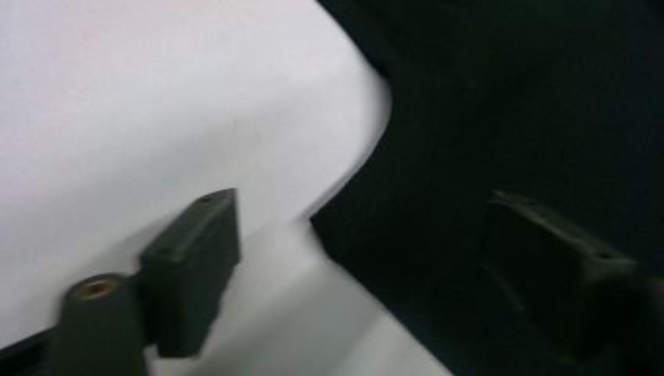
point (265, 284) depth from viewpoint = 11.1 cm
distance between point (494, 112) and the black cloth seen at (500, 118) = 0.4 cm
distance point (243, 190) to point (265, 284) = 3.5 cm
